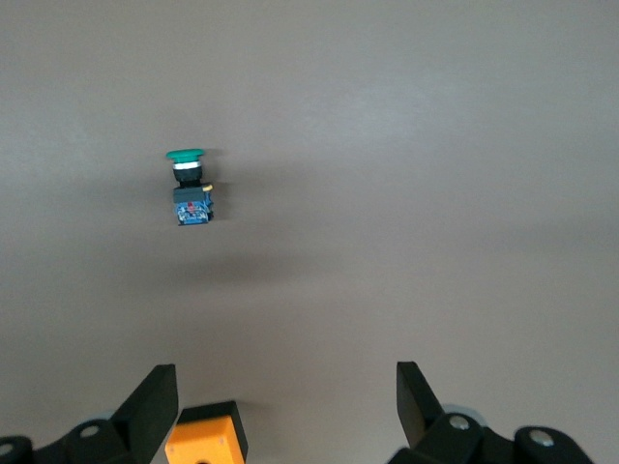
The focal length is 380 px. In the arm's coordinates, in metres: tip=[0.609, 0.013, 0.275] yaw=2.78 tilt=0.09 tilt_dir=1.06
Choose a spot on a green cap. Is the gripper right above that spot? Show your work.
Green cap: pixel (190, 155)
Going straight down, the gripper lands at: (303, 236)
Error right in the picture ≈ -0.114 m
Error up in the picture ≈ 0.094 m
Picture right, in the arm's axes = (cos(yaw), sin(yaw)) = (cos(2.78), sin(2.78)) = (-0.935, 0.354)
Picture up, in the arm's axes = (-sin(yaw), cos(yaw)) = (-0.354, -0.935)
Move = error right · picture right + error up · picture up = -0.114 · (-0.935, 0.354) + 0.094 · (-0.354, -0.935) = (0.073, -0.128) m
Target = tip + move = (0.609, 0.013) + (0.073, -0.128) = (0.682, -0.115) m
Distance to move = √(0.073² + (-0.128)²) = 0.147 m
Lined up (within 0.02 m)? 0.147 ≥ 0.02, so no
